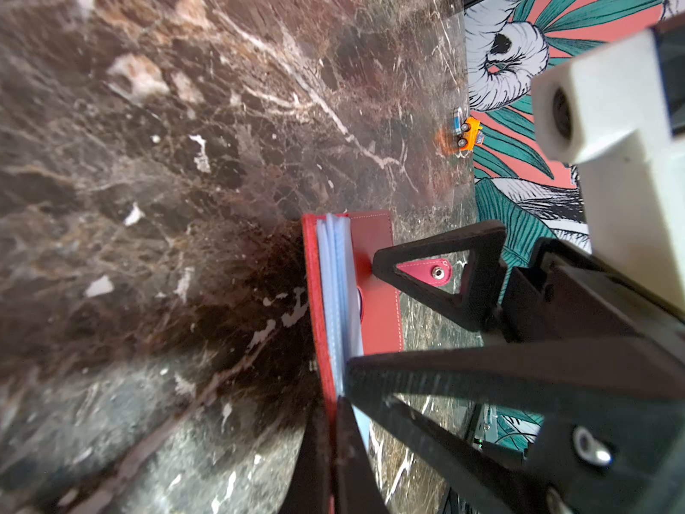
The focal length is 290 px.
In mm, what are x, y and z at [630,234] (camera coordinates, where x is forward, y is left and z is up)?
(106, -102, 8)

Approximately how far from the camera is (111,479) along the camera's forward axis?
0.077 metres

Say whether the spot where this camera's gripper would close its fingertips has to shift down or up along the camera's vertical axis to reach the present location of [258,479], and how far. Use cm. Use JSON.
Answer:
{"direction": "down", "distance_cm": 3.7}

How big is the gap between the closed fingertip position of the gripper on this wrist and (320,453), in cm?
2.5

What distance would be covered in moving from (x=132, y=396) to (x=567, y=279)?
15.1 cm

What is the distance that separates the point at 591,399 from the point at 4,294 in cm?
13.2

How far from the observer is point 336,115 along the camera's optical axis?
17.4 centimetres

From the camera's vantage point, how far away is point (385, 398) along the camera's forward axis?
0.311 feet

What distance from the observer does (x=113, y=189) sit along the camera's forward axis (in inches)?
3.07

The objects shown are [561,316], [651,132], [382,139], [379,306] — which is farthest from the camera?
[382,139]

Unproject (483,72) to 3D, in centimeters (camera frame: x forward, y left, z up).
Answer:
(63.4, -30.7, 38.0)

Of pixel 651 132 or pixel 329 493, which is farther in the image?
pixel 651 132

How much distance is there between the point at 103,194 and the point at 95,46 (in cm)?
3.8

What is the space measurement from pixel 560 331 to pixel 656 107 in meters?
0.073

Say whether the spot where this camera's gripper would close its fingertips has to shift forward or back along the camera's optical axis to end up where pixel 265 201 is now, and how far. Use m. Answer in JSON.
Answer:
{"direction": "forward", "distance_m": 0.029}

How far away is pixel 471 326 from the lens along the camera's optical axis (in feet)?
0.633

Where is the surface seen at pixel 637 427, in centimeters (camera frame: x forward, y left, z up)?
(6.4, -6.2, -3.4)

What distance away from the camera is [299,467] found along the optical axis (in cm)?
6.7

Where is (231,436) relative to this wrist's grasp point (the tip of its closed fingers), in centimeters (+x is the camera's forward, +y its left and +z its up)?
(1.2, 3.8, -1.5)

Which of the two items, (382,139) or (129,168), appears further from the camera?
(382,139)

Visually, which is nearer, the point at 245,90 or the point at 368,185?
the point at 245,90

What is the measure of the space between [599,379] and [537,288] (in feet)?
0.306

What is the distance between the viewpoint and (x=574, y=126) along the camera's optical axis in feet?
0.309

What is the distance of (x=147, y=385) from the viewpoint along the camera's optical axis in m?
0.084

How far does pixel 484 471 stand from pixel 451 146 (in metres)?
0.419

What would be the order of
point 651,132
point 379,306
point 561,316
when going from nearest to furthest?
1. point 651,132
2. point 561,316
3. point 379,306

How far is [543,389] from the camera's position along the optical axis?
0.237 ft
